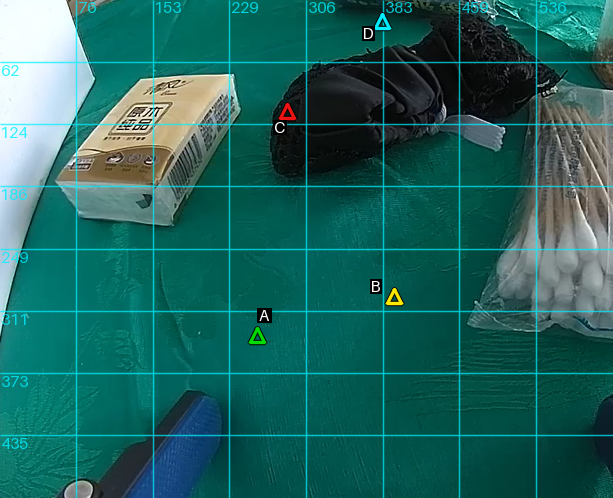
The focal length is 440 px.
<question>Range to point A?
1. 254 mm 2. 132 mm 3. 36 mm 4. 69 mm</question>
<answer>2</answer>
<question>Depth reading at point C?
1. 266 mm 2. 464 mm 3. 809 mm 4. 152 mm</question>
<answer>4</answer>
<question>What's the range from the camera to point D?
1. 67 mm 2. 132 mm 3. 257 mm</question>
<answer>3</answer>
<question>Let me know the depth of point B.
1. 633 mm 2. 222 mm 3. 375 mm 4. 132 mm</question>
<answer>4</answer>
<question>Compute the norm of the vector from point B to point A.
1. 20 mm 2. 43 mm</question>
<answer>2</answer>
